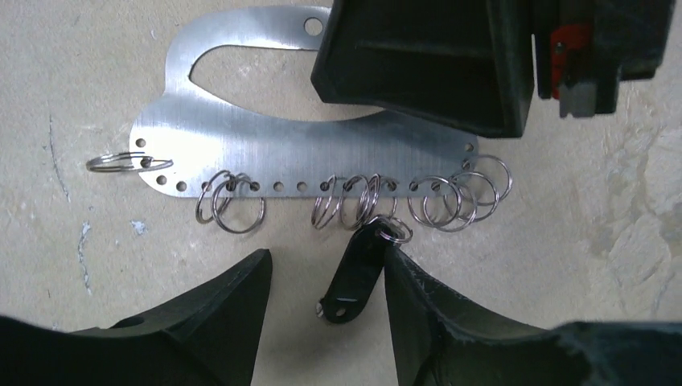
Applying a synthetic depth-of-field filter focused right near the lens, which would lose less detail, the black-headed key @ column 358, row 269 or the black block @ column 426, row 64? the black block
If the black-headed key @ column 358, row 269 and the black block @ column 426, row 64 swapped places, would the black-headed key @ column 358, row 269 end up farther from the camera than it is now? no
